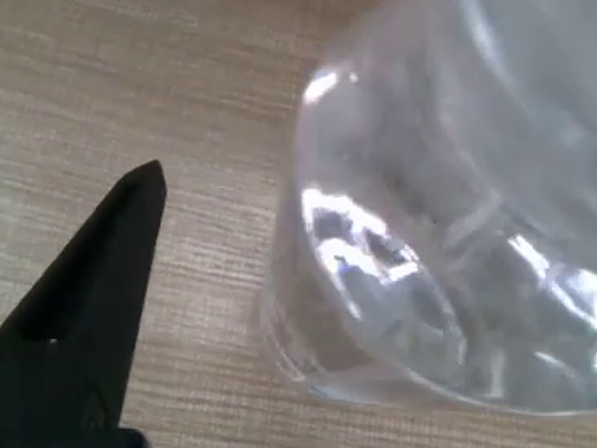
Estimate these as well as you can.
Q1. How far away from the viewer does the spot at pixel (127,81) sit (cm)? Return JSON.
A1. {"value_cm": 22.0}

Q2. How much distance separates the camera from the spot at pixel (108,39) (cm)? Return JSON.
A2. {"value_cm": 22.4}

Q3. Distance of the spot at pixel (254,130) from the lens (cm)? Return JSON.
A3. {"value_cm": 22.9}

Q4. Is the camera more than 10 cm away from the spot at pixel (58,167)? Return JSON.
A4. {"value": true}

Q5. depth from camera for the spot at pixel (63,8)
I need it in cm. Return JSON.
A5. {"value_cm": 22.3}

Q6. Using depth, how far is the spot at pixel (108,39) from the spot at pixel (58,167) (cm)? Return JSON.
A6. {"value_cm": 6.3}

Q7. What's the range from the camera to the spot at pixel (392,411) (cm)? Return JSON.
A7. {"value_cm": 20.6}

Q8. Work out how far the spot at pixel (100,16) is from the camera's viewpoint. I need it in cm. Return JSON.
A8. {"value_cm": 22.5}

